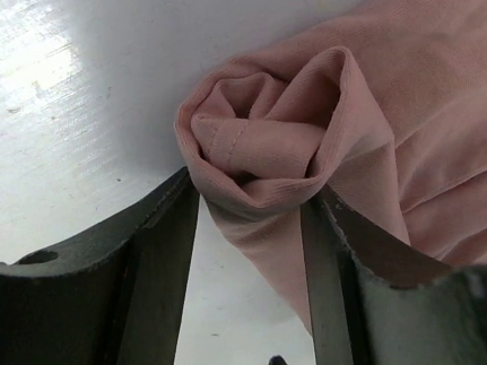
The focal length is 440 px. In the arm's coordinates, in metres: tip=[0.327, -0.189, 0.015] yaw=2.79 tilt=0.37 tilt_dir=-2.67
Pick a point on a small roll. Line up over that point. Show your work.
Small roll: pixel (270, 133)
Where the gripper would land: (248, 178)
Error right in the image ≈ 0.004 m
Error up in the image ≈ 0.026 m
Image right, in the arm's axes = (cos(yaw), sin(yaw)) = (cos(2.79), sin(2.79)) = (-0.939, 0.344)
Image up, in the arm's axes = (-sin(yaw), cos(yaw)) = (-0.344, -0.939)
Move = error right × image right + error up × image up = 0.004 × (-0.939, 0.344) + 0.026 × (-0.344, -0.939) = (-0.013, -0.023) m
Goal = tip + move = (0.327, -0.189) + (-0.013, -0.023) = (0.314, -0.212) m
Distance to move = √((-0.013)² + (-0.023)²) = 0.026 m
Already lined up (within 0.02 m)? 0.026 ≥ 0.02, so no
